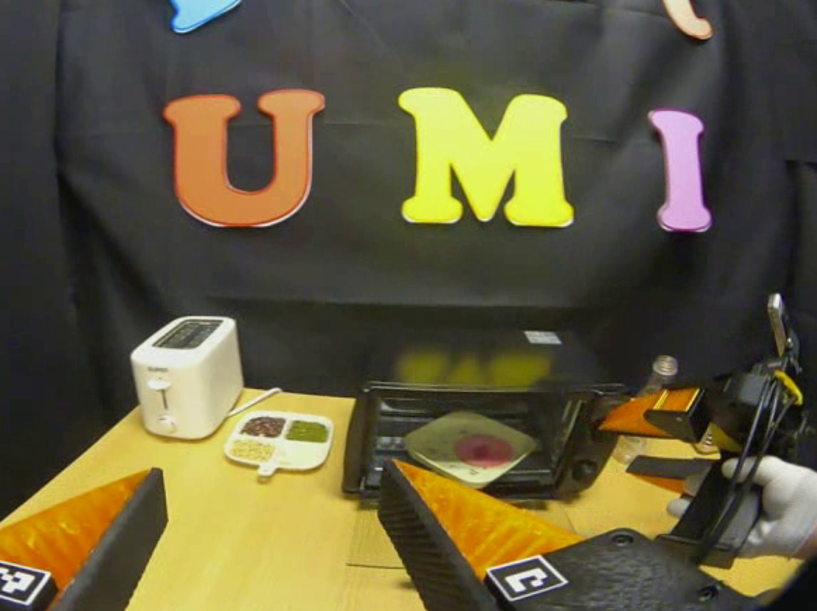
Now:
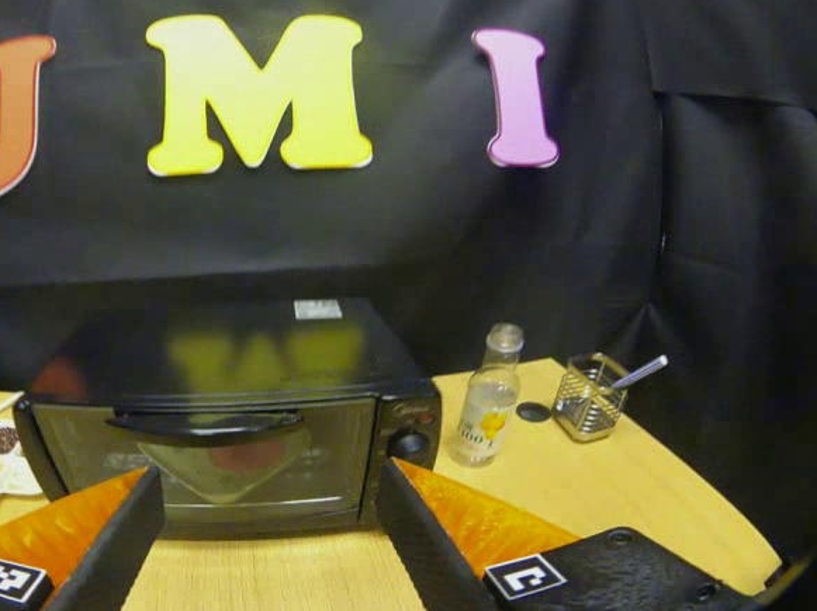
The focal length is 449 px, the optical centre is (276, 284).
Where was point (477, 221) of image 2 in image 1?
[647, 275]
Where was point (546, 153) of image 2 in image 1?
[702, 220]
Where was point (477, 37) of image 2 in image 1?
[652, 116]
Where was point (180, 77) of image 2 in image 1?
[429, 142]
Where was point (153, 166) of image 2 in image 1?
[407, 214]
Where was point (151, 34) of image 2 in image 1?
[403, 100]
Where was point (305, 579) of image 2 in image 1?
hidden
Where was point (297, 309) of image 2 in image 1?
[528, 336]
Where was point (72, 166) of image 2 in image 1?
[335, 206]
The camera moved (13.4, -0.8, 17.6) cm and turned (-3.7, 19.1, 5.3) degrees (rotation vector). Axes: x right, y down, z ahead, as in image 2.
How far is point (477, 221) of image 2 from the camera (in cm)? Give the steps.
In image 1: (647, 275)
Lens distortion: too large to triangulate
Depth by eye ~ 67.4 cm
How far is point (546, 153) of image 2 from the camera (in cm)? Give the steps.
In image 1: (702, 220)
Lens distortion: too large to triangulate
Depth by eye ~ 65.2 cm
